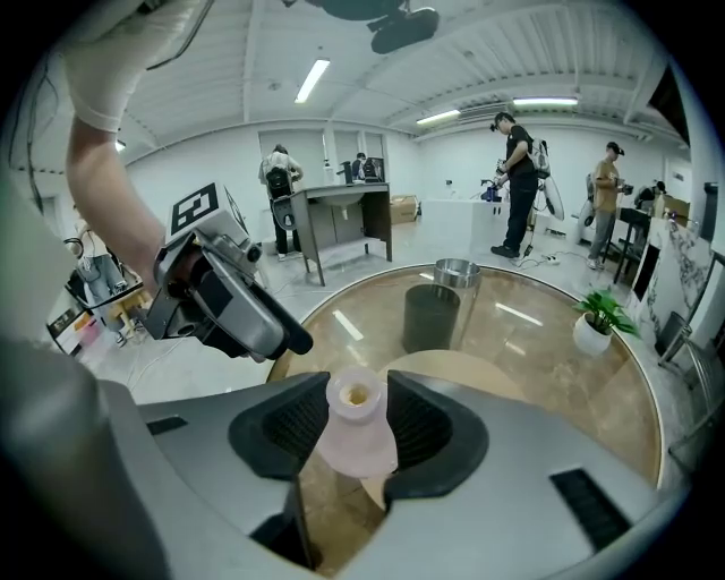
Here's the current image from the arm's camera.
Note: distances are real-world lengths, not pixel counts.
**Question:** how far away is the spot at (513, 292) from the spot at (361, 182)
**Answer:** approximately 1.35 meters

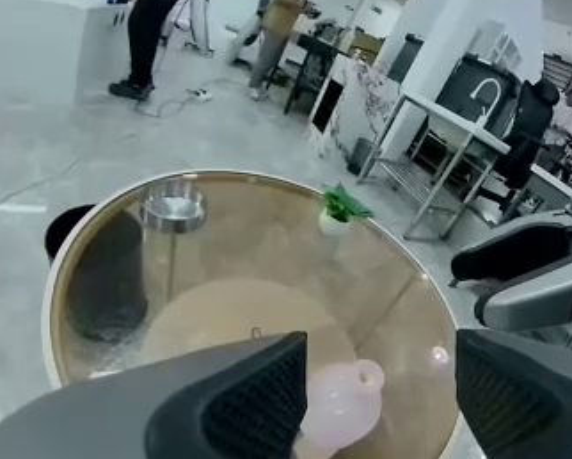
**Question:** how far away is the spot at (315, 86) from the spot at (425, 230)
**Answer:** approximately 2.19 meters

